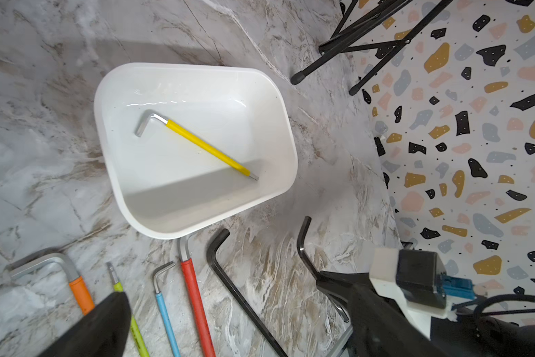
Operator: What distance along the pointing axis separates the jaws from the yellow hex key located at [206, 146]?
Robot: ~231 mm
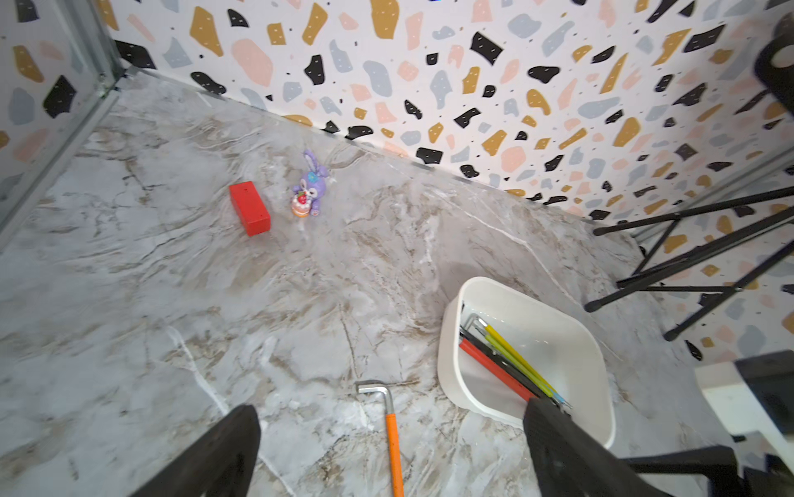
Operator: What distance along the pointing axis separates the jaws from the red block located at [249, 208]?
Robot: ~270 mm
